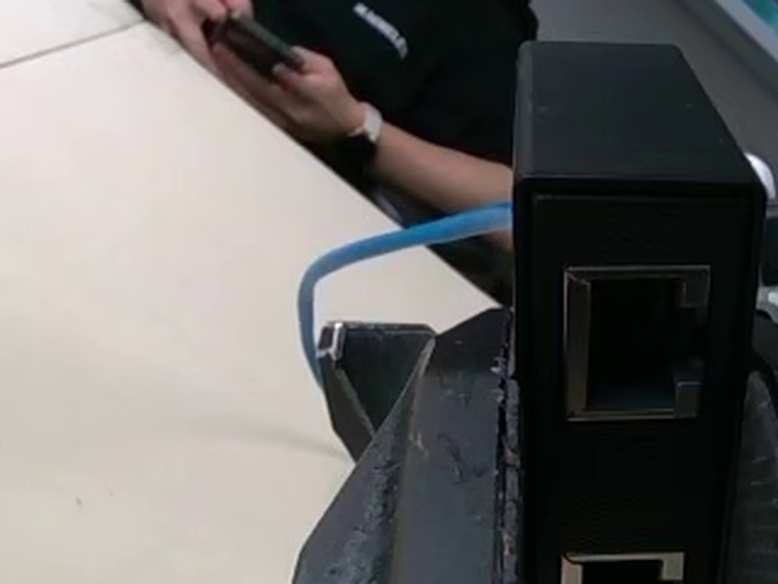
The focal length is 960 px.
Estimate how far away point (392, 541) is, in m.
0.07
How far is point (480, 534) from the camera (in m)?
0.06
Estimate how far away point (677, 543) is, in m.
0.09
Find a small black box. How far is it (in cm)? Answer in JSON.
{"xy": [640, 200], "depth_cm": 7.6}
